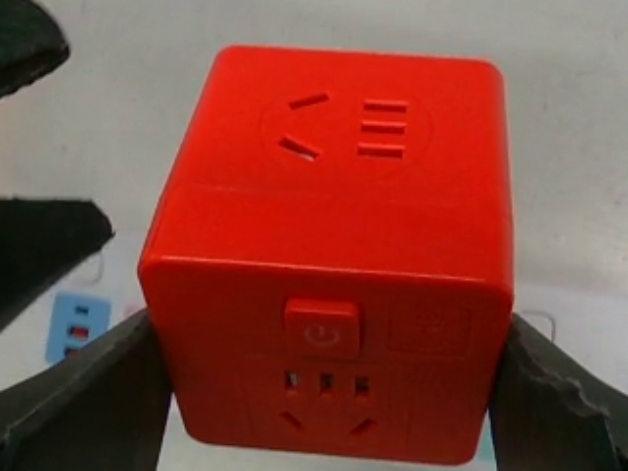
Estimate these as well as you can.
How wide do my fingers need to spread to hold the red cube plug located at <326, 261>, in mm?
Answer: roughly 57mm
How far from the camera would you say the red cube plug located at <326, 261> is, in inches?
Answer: It's 4.6in away.
